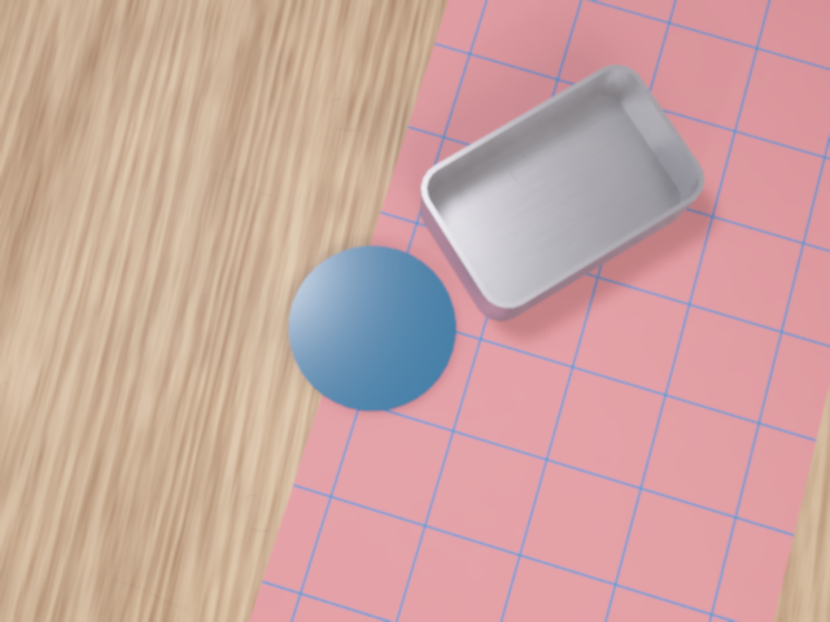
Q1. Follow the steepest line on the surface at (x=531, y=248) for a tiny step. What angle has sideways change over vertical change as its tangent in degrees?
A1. 90 degrees.

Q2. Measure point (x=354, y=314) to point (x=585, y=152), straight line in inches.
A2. 6 inches.

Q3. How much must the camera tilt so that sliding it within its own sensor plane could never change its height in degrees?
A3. 10 degrees.

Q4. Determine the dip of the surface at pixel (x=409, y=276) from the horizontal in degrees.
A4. 0 degrees.

